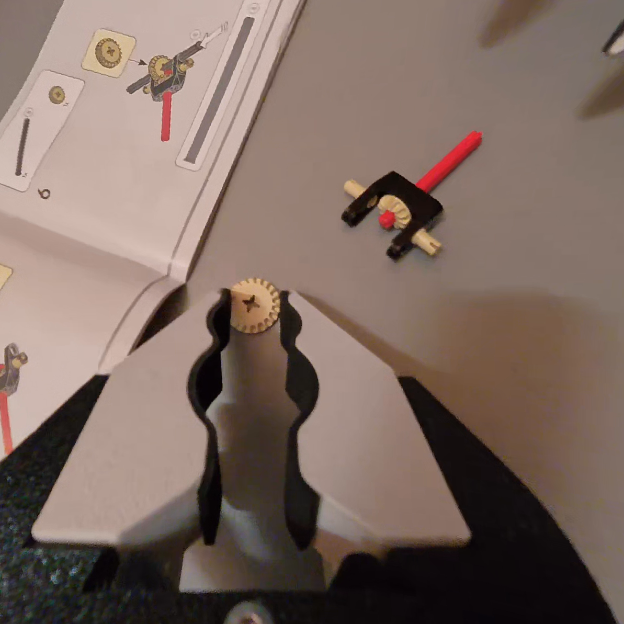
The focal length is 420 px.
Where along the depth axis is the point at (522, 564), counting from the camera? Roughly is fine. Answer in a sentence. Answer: Measured from the camera, the point at (522, 564) is 6 cm away.
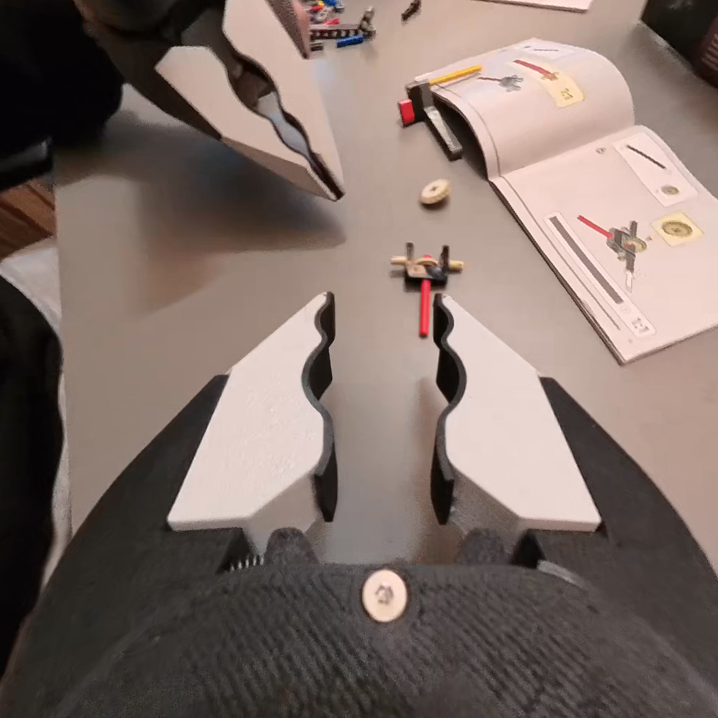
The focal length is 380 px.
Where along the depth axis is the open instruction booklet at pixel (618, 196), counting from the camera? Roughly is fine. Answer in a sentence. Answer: Measured from the camera, the open instruction booklet at pixel (618, 196) is 20 cm away.
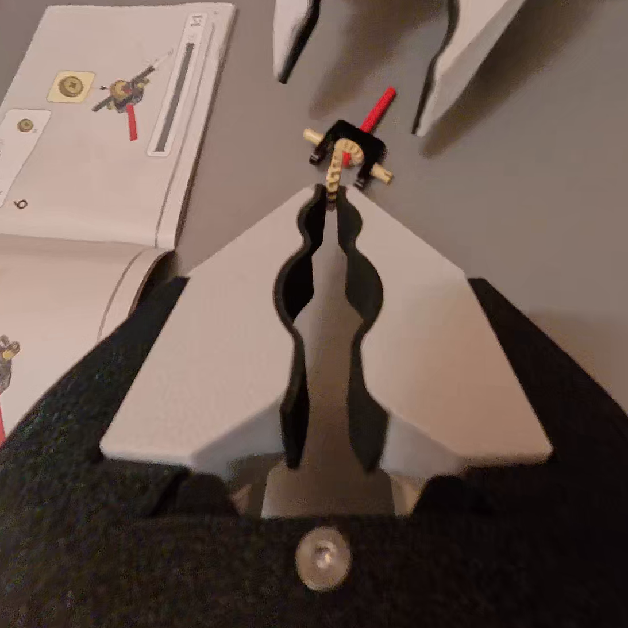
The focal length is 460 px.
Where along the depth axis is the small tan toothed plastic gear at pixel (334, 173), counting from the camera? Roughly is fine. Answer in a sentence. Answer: Measured from the camera, the small tan toothed plastic gear at pixel (334, 173) is 15 cm away.
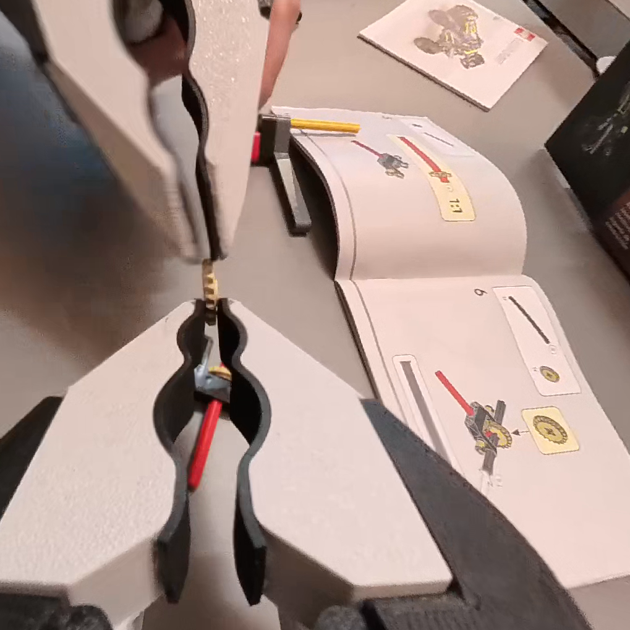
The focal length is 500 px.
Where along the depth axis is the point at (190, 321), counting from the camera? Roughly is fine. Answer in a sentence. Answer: Measured from the camera, the point at (190, 321) is 12 cm away.
